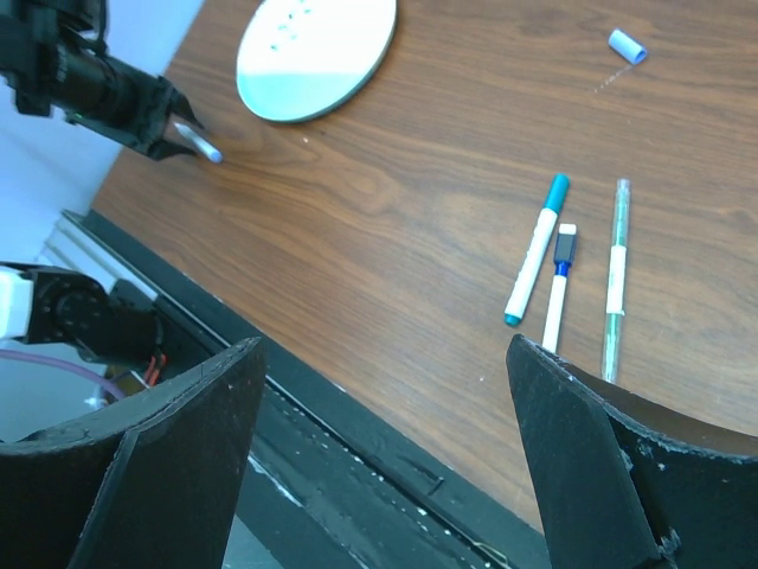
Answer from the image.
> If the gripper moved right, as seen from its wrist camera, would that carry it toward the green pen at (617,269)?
yes
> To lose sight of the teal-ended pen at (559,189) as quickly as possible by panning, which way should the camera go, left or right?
left
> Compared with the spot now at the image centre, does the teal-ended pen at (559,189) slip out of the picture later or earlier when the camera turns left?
earlier
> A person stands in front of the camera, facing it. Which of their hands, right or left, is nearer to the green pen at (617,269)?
left
